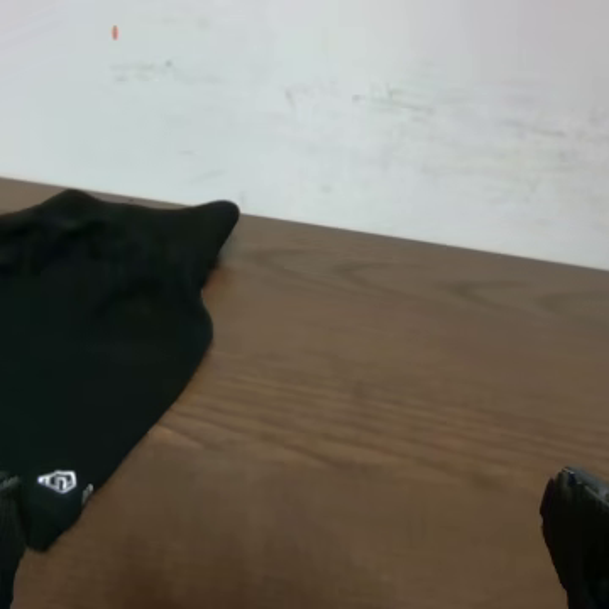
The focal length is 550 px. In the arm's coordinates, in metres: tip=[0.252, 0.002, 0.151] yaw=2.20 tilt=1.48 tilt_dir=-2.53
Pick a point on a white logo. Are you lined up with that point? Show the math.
White logo: at (60, 481)
Spot straight below the gripper: below the image
Gap right in the image ≈ -0.089 m
Gap up in the image ≈ 0.124 m
Image right, in the arm's axes = (cos(yaw), sin(yaw)) = (cos(2.20), sin(2.20)) = (-0.589, 0.808)
Image up, in the arm's axes = (-sin(yaw), cos(yaw)) = (-0.808, -0.589)
Move = gap right × image right + gap up × image up = -0.089 × (-0.589, 0.808) + 0.124 × (-0.808, -0.589) = (-0.048, -0.145) m
Target = tip + move = (0.252, 0.002) + (-0.048, -0.145) = (0.204, -0.143) m
Length of the move = √((-0.048)² + (-0.145)²) = 0.153 m
Lined up (within 0.02 m)? 0.153 ≥ 0.02, so no
